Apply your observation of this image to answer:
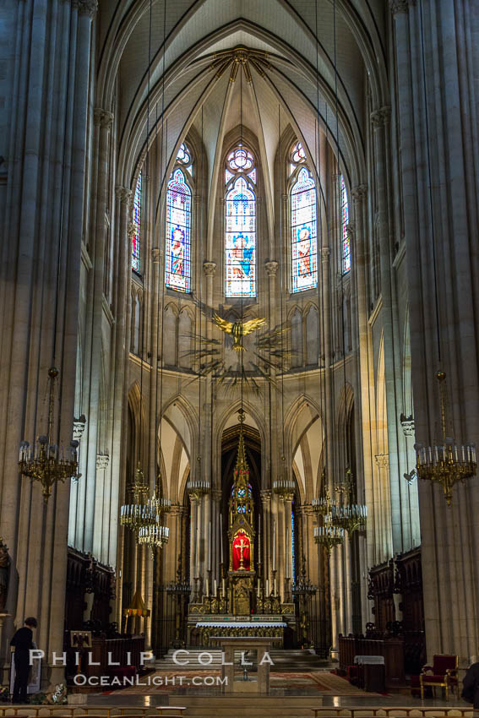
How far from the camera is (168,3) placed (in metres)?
26.6

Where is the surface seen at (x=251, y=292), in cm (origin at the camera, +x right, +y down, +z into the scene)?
(44, -248, 3328)

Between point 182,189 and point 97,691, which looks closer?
point 97,691

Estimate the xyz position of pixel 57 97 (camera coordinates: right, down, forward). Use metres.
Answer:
(-3.53, -5.06, 17.22)

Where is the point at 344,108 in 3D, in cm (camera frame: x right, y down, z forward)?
(333, -796, 2830)

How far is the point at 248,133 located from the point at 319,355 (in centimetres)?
948

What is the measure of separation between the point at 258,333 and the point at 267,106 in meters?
8.40

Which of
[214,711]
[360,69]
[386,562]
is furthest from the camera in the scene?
[360,69]

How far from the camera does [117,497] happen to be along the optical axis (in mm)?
25672

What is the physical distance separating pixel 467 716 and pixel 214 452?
72.1ft

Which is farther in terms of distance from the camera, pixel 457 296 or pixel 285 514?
pixel 285 514

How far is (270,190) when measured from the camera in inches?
1325

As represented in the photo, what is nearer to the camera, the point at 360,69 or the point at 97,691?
the point at 97,691

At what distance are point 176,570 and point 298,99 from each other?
1816 cm

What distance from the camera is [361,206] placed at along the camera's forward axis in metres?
27.6

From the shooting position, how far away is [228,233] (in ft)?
111

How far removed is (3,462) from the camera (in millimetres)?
14930

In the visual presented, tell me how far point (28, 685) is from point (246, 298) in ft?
71.3

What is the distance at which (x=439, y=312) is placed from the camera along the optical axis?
15.9 m

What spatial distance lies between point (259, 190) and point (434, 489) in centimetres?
2090

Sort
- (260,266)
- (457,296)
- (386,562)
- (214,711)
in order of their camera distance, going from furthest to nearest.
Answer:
1. (260,266)
2. (386,562)
3. (457,296)
4. (214,711)

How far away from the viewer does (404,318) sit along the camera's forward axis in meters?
21.7

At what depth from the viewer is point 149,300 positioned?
101 ft
